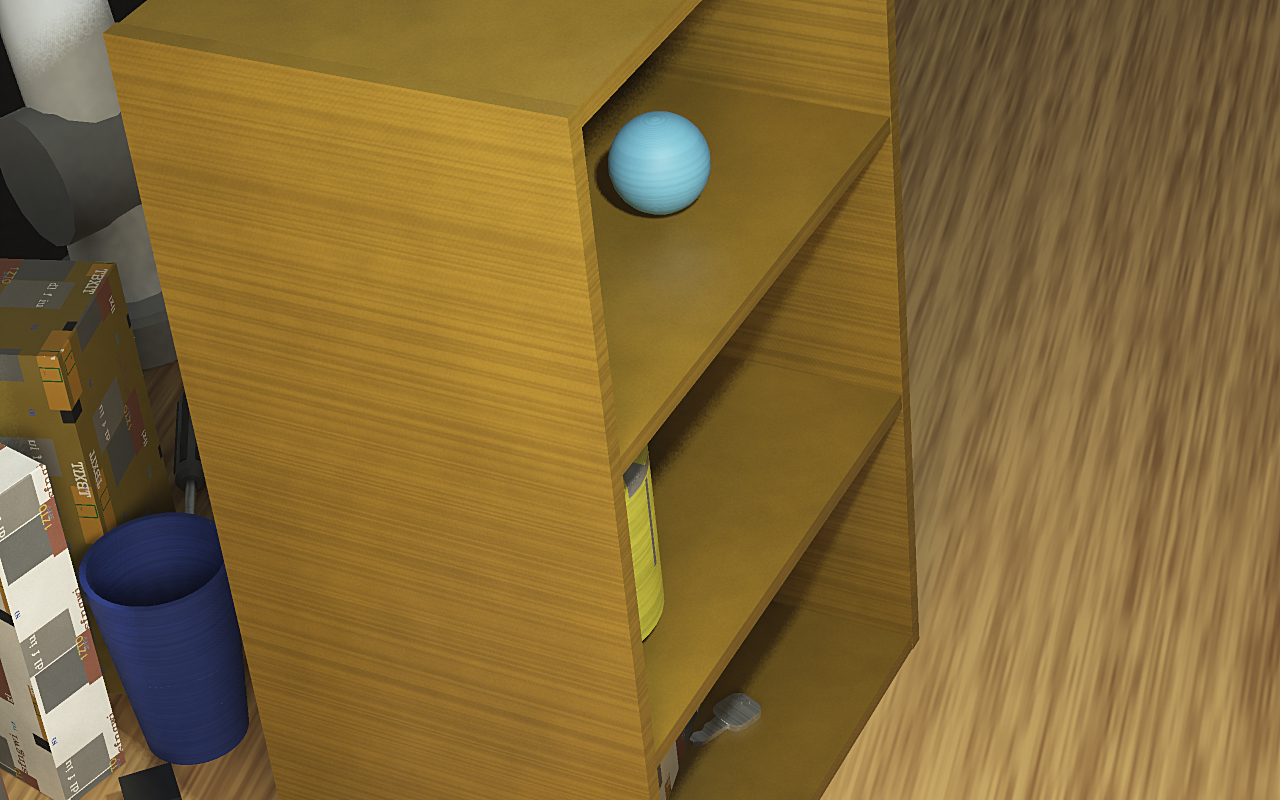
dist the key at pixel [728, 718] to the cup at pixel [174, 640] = 0.25 m
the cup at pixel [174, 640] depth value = 1.22 m
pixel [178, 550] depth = 1.26 m
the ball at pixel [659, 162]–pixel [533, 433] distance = 0.15 m
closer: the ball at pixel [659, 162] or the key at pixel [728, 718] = the ball
